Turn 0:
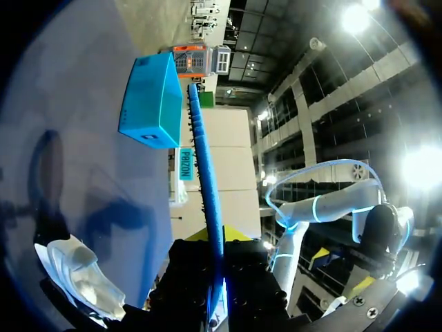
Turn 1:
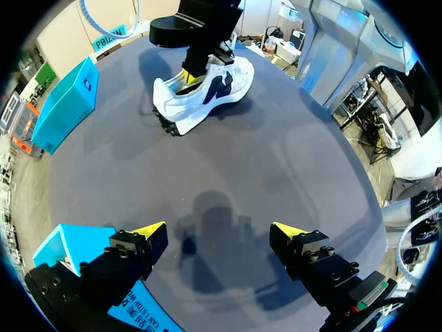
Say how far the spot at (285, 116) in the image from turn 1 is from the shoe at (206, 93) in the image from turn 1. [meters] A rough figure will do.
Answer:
0.2 m
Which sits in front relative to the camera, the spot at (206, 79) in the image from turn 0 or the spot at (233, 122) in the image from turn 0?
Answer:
the spot at (233, 122) in the image from turn 0
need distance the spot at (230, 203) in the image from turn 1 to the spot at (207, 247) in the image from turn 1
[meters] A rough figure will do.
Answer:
0.1 m
